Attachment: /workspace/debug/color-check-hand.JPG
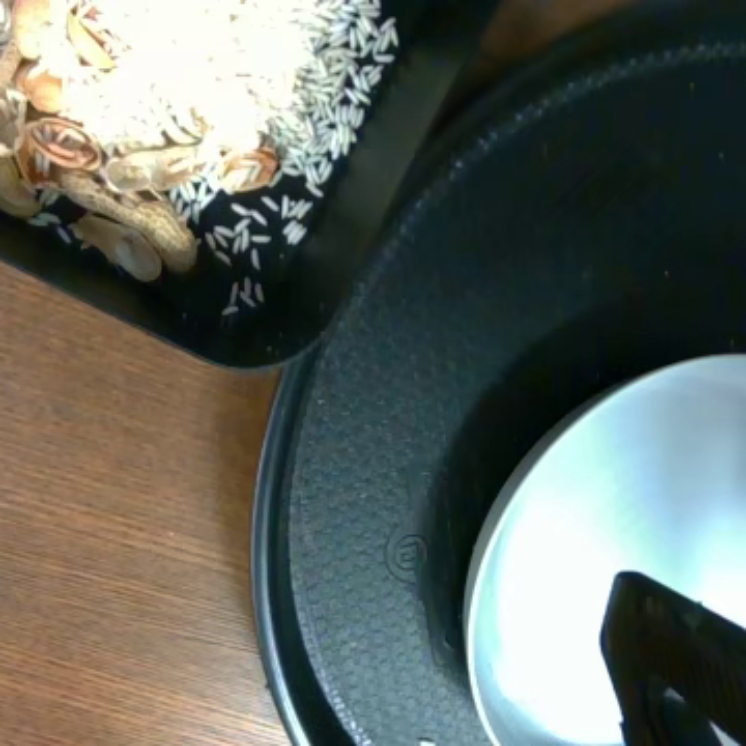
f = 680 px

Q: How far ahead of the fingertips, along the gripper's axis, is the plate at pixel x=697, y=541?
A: 14.2 centimetres
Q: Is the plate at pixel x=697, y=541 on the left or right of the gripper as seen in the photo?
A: right
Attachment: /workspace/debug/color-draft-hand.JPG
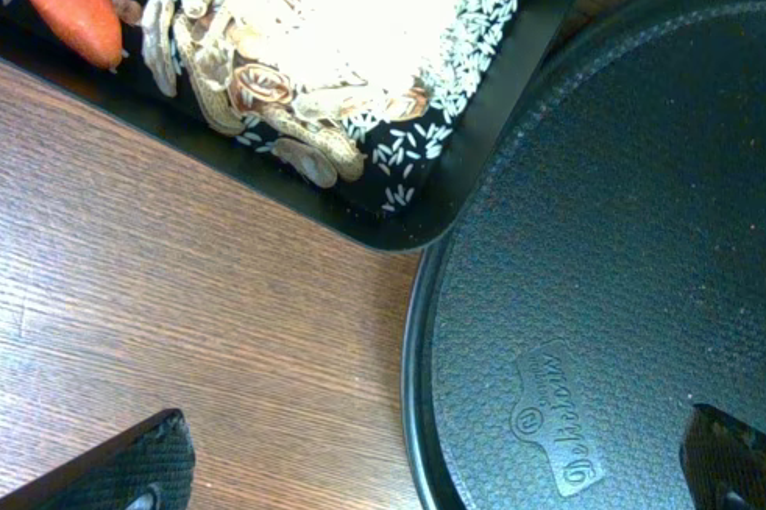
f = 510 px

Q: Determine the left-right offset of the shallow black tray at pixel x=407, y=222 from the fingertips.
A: left: 1.3 centimetres
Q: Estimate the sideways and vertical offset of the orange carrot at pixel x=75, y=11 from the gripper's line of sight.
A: left: 11.8 centimetres, then up: 7.2 centimetres
